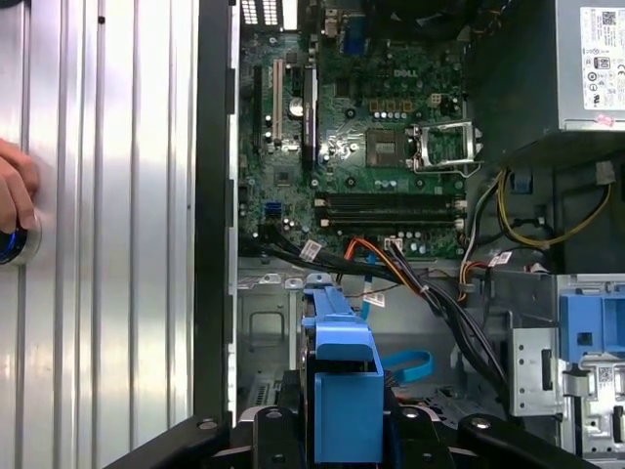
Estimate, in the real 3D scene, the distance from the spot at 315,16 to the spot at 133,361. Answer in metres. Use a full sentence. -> The segment joining the spot at 315,16 and the spot at 133,361 has a length of 0.407 meters.
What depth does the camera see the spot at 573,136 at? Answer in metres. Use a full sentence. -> The z-distance from the camera to the spot at 573,136 is 0.293 meters.
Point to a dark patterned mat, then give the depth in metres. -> I can't find the dark patterned mat in this picture.
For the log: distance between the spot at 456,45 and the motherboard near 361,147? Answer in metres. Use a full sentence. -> Between the spot at 456,45 and the motherboard near 361,147, the distance is 0.152 meters.
